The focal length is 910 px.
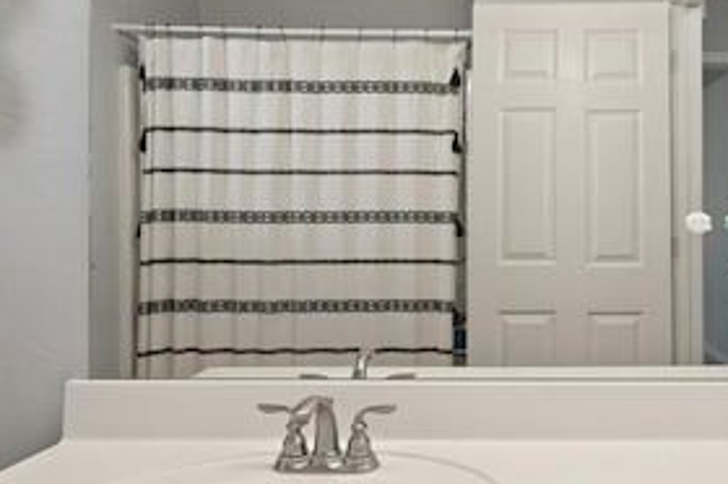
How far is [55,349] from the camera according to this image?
154 cm

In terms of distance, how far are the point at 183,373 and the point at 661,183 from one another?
0.84 metres

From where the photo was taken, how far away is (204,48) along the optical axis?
4.97 feet

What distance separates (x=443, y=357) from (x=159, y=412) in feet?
1.48

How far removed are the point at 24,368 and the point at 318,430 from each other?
519 millimetres

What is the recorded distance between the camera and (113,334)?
154cm

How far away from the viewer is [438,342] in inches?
58.8

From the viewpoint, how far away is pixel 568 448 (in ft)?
4.49

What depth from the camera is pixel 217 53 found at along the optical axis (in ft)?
4.96

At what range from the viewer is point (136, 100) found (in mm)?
1527

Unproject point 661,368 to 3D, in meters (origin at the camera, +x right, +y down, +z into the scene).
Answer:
(0.49, 0.21, 1.43)

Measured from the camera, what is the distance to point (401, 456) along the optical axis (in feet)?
4.45

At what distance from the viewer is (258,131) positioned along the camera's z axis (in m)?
1.51

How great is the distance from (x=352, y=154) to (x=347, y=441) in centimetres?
45

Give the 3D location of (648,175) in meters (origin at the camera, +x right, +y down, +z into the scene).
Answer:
(0.47, -0.11, 1.43)

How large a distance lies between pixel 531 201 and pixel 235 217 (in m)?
0.48

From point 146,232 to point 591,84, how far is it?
2.49 feet

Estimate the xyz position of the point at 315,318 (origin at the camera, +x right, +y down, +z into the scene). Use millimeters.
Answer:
(-72, 124, 1515)
